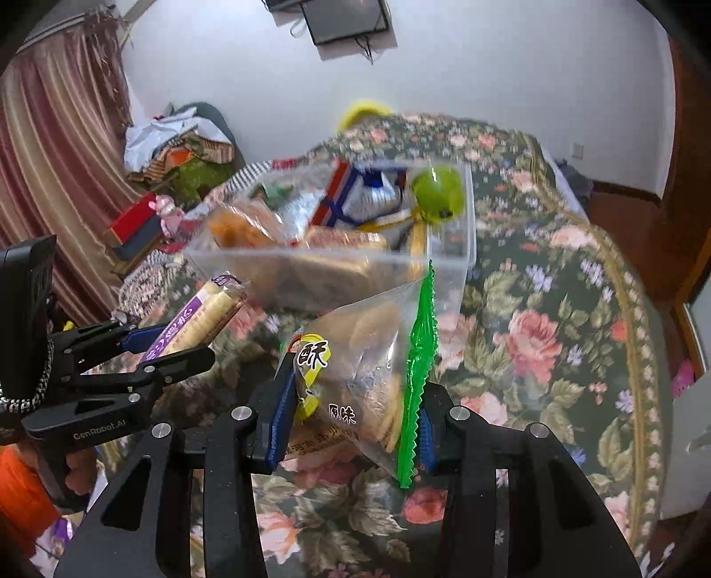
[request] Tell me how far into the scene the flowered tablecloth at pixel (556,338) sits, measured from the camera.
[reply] 166 millimeters
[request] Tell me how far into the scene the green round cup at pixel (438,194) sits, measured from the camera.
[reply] 223 millimeters
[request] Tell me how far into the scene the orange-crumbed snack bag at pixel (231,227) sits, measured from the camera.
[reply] 209 millimeters
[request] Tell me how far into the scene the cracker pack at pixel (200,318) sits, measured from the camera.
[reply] 168 millimeters
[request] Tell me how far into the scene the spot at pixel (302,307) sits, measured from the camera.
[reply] 250 millimeters
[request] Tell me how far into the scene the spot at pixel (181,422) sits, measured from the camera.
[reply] 195 millimeters
